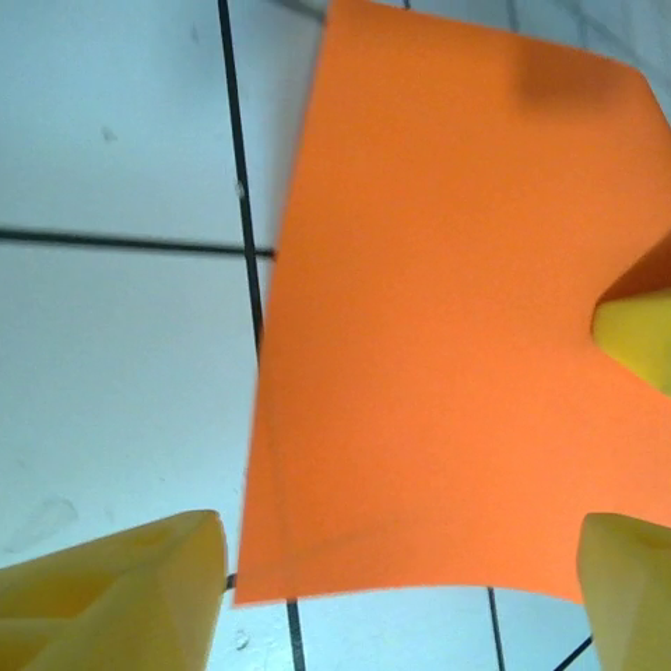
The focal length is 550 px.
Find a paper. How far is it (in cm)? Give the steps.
Location: (450, 322)
Opposite edges: (514, 587), (569, 49)
Apparent span = √((569 - 514)² + (587 - 49)²) = 541 px
Real span ≈ 19.1 cm
Distance = focal length × real span / apparent span = 550 × 19.1 / 541 = 19.4 cm
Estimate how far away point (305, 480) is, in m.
0.18
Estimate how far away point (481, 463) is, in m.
0.20
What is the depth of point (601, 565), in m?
0.09
